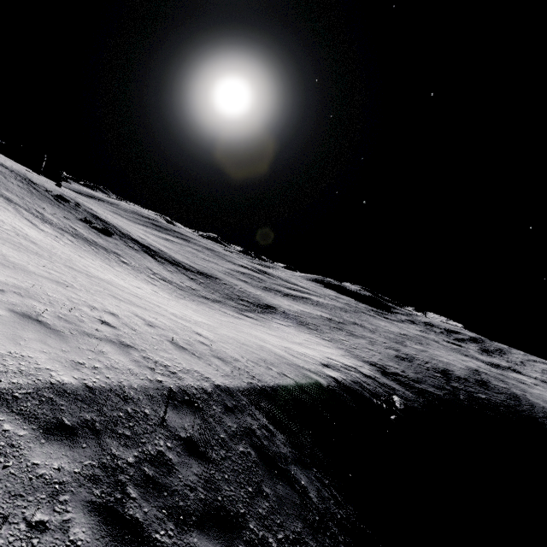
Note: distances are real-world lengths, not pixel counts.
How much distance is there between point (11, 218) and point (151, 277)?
14.2 metres

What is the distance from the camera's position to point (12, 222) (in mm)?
18391

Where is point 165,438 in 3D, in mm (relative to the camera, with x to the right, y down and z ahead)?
(-1946, 2976, 4922)

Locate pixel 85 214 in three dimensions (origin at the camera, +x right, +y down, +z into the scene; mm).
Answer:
(-28531, -8993, 41406)

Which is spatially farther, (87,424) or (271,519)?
(271,519)

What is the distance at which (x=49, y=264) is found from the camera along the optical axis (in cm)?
1130

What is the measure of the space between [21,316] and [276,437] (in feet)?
22.9

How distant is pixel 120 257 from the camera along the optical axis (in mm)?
32625

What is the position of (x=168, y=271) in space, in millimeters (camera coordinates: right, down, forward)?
(-15755, -322, 41156)

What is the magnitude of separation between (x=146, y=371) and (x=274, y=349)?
1394cm

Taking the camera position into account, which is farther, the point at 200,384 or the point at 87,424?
the point at 200,384

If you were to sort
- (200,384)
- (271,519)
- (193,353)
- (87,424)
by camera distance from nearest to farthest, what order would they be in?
(87,424) < (271,519) < (200,384) < (193,353)

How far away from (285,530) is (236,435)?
2034 millimetres

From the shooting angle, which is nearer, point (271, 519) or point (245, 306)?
point (271, 519)

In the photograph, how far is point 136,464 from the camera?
13.6 ft

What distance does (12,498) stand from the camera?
278 centimetres

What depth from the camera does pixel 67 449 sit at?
358 cm

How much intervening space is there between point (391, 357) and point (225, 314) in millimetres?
29331

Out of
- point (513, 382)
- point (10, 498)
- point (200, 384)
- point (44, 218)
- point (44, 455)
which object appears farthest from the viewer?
point (513, 382)

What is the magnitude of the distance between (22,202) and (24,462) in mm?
34497

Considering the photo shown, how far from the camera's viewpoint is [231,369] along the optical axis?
970 cm

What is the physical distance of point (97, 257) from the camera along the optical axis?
84.0ft

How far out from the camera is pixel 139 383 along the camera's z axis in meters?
5.46
